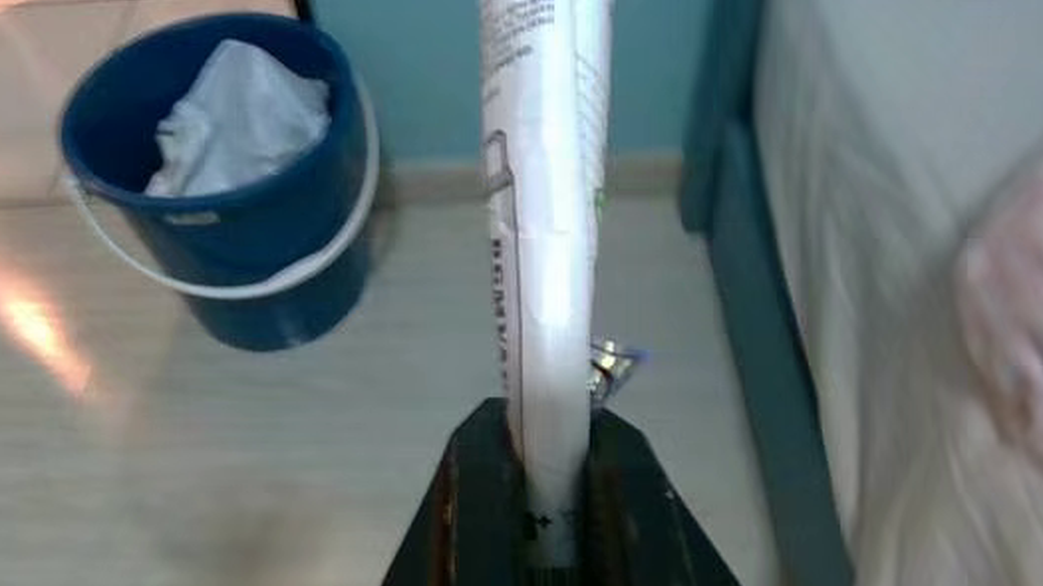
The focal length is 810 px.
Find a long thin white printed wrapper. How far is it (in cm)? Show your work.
Location: (541, 199)
Edge pixels: (490, 214), (591, 207)
Span in pixels = sqrt((591 - 490)**2 + (214 - 207)**2) = 101 px
Physical span ~ 1.1 cm
Distance = focal length * physical span / span in pixels = 810 * 1.1 / 101 = 8.8 cm
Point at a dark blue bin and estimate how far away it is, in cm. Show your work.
Location: (275, 275)
Edge pixels: (194, 19), (263, 350)
Span in pixels = sqrt((263 - 194)**2 + (350 - 19)**2) = 338 px
Physical span ~ 36.5 cm
Distance = focal length * physical span / span in pixels = 810 * 36.5 / 338 = 87.5 cm
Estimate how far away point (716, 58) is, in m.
0.803
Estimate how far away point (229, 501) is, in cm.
84.4
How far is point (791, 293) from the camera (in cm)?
62.4
